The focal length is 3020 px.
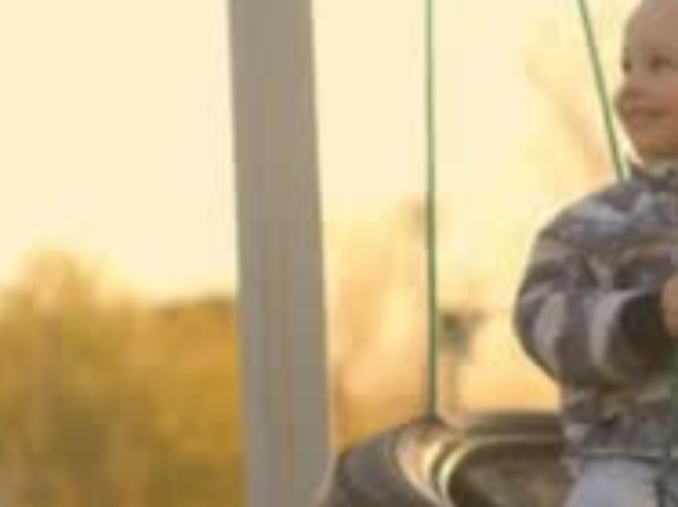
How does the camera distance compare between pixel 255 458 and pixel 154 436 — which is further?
pixel 154 436

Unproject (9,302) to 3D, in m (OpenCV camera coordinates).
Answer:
(-1.18, 0.18, 10.93)

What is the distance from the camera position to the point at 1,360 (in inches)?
429

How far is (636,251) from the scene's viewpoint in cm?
353

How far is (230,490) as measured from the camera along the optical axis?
10771 mm

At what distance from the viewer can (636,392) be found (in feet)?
11.4

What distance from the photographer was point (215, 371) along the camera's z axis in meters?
10.9

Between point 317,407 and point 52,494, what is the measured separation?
6424 mm

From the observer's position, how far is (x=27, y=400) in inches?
426

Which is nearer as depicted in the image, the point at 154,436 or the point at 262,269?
the point at 262,269

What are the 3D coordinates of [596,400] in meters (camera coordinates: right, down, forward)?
(0.30, 0.17, 3.52)

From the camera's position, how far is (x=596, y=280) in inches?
139

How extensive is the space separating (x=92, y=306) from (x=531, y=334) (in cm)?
746

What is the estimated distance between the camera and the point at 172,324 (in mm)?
10931

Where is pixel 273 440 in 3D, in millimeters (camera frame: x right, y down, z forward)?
(-94, 268, 4343)

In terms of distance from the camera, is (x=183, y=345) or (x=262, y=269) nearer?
(x=262, y=269)

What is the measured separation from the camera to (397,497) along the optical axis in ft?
11.2

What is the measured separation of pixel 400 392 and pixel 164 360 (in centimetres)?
101

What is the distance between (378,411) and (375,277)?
1.68 ft

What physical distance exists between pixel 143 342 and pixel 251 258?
21.6 ft

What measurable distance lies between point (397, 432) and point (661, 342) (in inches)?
16.0
